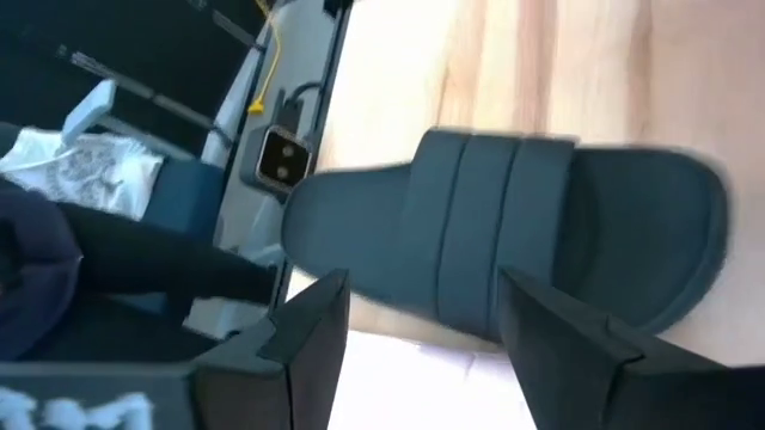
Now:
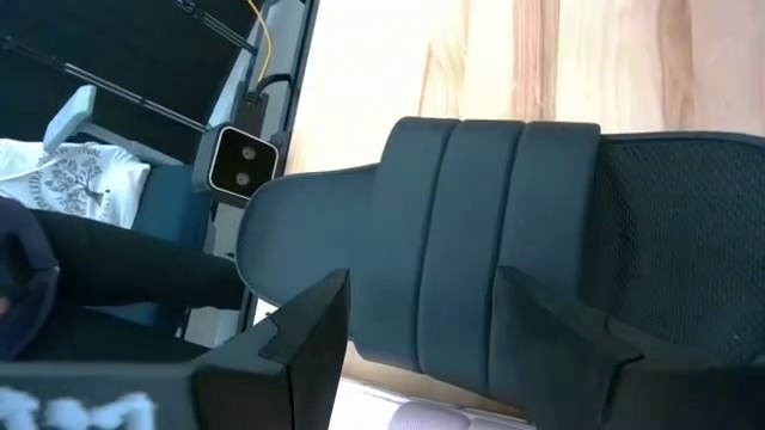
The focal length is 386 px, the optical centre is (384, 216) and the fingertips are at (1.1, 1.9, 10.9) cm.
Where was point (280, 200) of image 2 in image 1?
[322, 191]
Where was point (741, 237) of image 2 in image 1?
[675, 229]
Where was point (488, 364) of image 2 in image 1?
[489, 320]
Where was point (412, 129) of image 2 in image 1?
[437, 140]
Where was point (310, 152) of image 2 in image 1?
[339, 151]
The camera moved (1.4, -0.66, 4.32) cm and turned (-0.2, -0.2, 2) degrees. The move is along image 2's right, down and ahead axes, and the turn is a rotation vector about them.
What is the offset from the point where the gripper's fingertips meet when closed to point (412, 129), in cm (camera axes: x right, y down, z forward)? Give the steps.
Match in image 1: (437, 140)
Lens distortion: small
Corrected for the turn = (437, 140) rotated by (0.2, 0.2, -2) degrees = (436, 137)
Parallax in x = 436 - 412 = 24 px
Pixels from centre = 436 - 384 = 52 px
Depth = (focal length * move right - pixels from centre * move ahead) / parallax = (386 * 1.4 - 52 * 4.32) / 24 = (540.4 - 224.64) / 24 = 315.76 / 24 = 13.2 cm
Right of the camera = (x - centre x) * depth / focal length = (412 - 384) * 13.2 / 386 = 1.0 cm
Down from the camera = (y - centre y) * depth / focal length = (129 - 216) * 13.2 / 386 = -3.0 cm
From the fingertips = (right, down, depth) - fingertips = (1.0, -3.0, 13.2) - (1.1, 1.9, 10.9) = (-0.1, -4.9, 2.3) cm
Between the fingers? no
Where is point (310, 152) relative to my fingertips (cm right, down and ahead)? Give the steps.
Match in image 1: (339, 151)
Lens distortion: small
Corrected for the turn = (339, 151) rotated by (0.2, 0.2, -2) degrees = (338, 151)
Parallax in x = 338 - 310 = 28 px
Pixels from centre = 338 - 384 = -46 px
Depth = (focal length * move right - pixels from centre * move ahead) / parallax = (386 * 1.4 - (-46) * 4.32) / 28 = (540.4 - (-198.72)) / 28 = 739.12 / 28 = 26.4 cm
Right of the camera = (x - centre x) * depth / focal length = (310 - 384) * 26.4 / 386 = -5.1 cm
Down from the camera = (y - centre y) * depth / focal length = (152 - 216) * 26.4 / 386 = -4.4 cm
From the fingertips = (right, down, depth) - fingertips = (-5.1, -4.4, 26.4) - (1.1, 1.9, 10.9) = (-6.2, -6.3, 15.5) cm
Between the fingers? no
